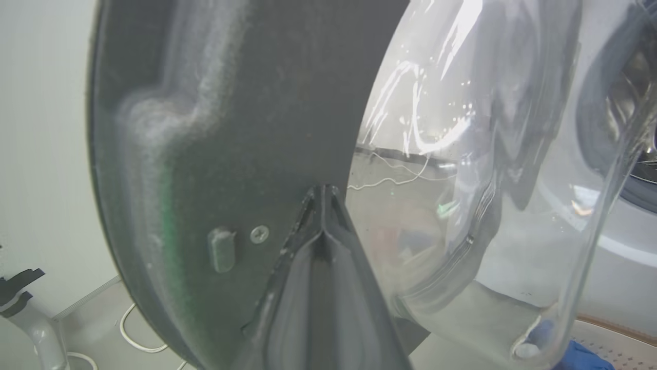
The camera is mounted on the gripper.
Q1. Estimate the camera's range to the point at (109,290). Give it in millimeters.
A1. Around 927 mm.

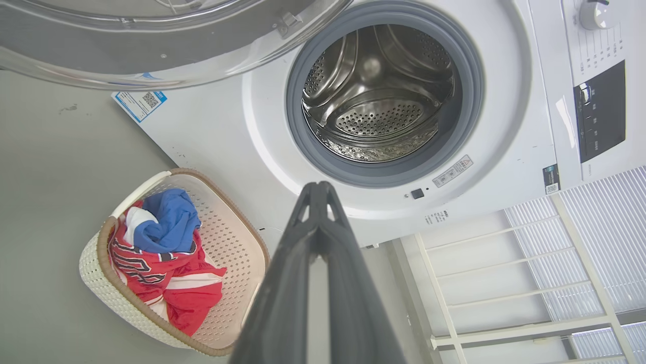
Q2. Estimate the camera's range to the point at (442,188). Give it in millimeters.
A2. Around 527 mm.

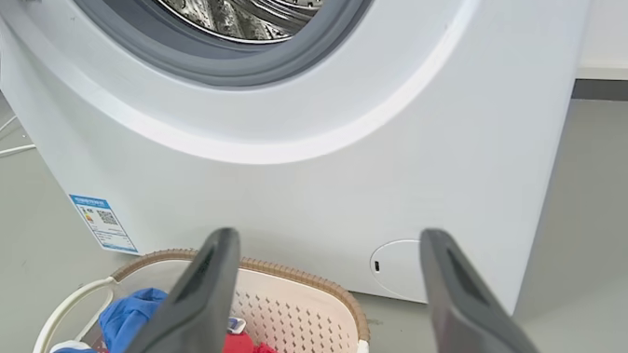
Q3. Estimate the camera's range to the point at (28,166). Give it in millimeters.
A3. Around 1063 mm.

